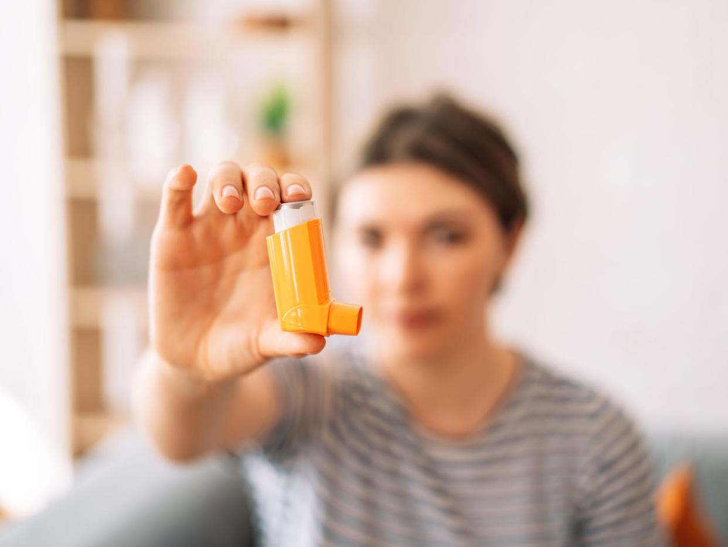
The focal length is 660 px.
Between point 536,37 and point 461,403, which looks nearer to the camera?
point 461,403

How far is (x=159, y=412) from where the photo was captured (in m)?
0.74

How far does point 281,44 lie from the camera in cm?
206

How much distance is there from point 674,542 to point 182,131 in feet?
5.87

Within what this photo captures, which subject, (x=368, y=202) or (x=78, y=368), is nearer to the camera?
(x=368, y=202)

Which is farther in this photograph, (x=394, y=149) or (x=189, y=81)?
(x=189, y=81)

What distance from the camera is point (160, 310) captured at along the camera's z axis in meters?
0.60

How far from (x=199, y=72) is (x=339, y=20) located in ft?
1.72

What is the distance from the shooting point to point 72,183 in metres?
2.21

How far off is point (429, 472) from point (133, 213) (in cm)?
178

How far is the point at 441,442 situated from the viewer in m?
1.04

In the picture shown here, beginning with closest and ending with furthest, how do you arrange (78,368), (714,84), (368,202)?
(368,202), (714,84), (78,368)

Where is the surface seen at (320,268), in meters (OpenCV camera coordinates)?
(-0.03, 0.00, 0.49)

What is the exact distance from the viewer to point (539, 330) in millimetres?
2266

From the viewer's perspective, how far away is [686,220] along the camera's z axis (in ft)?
6.80

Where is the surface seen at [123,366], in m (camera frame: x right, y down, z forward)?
(-0.88, 0.34, 2.42)

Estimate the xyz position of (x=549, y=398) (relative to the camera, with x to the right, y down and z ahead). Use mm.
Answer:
(305, 206, 1084)

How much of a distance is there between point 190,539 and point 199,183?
119 cm

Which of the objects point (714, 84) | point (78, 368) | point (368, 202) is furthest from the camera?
point (78, 368)

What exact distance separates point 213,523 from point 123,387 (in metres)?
1.32

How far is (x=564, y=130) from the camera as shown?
7.00 feet

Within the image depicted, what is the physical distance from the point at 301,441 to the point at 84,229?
1.62 meters

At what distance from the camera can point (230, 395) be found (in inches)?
31.0
